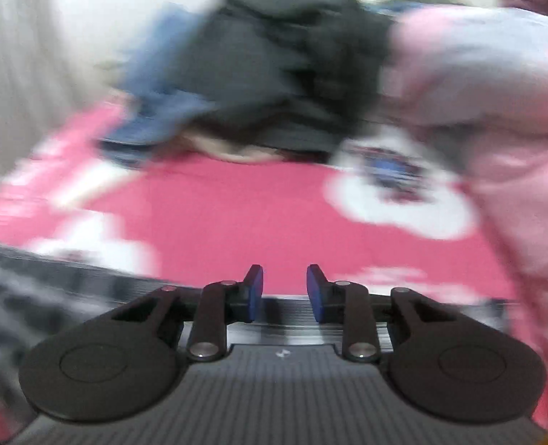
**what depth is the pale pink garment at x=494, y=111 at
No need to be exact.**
approx. 8 in

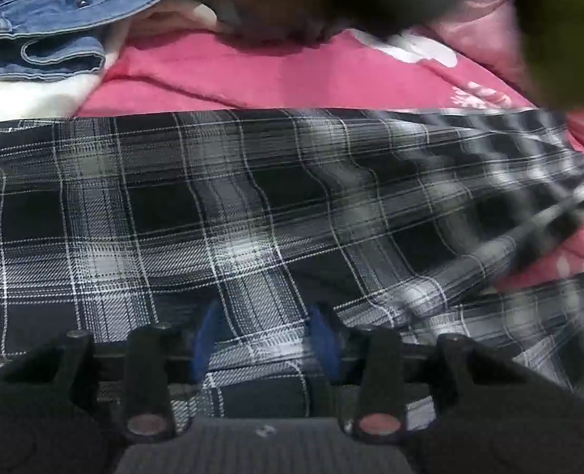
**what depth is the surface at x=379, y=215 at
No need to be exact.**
approx. 8 in

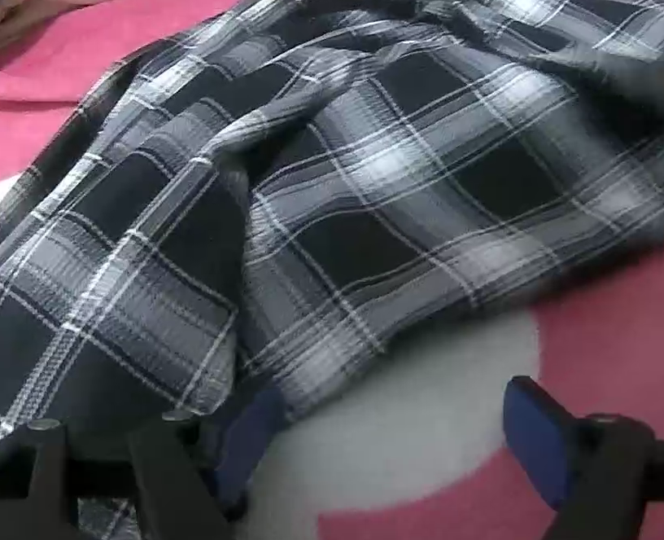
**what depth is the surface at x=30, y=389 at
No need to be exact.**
approx. 6 in

